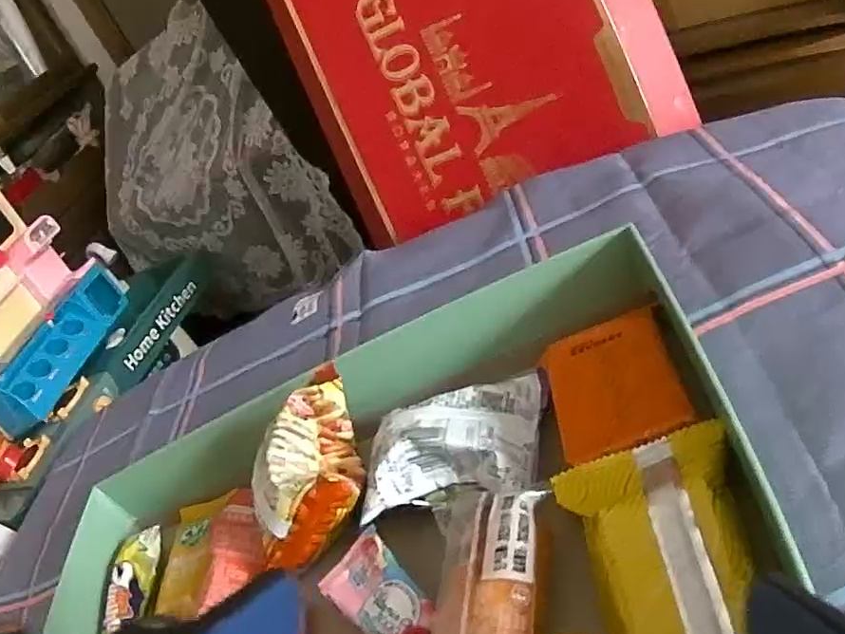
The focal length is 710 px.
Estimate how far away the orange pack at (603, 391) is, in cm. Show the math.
Physical size: about 5.9 cm
Endpoints: (554, 412), (674, 362)
Size in pixels = sqrt((674 - 554)^2 + (412 - 362)^2) = 130 px
Distance from the camera = focal length * physical size / size in pixels = 710 * 5.9 / 130 = 32.2 cm
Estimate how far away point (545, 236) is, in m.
0.485
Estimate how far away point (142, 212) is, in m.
1.065
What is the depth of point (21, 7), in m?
0.983
